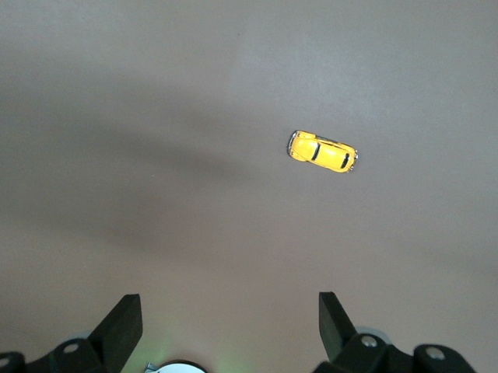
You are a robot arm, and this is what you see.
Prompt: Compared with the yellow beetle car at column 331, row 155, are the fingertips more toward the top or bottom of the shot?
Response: Bottom

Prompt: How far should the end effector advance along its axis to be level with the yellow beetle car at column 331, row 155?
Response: 0.313 metres

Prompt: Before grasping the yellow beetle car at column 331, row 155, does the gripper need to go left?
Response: No

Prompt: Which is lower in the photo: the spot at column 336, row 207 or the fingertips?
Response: The fingertips

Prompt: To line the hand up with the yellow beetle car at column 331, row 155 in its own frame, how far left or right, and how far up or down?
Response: Right: 0.138 metres, up: 0.075 metres

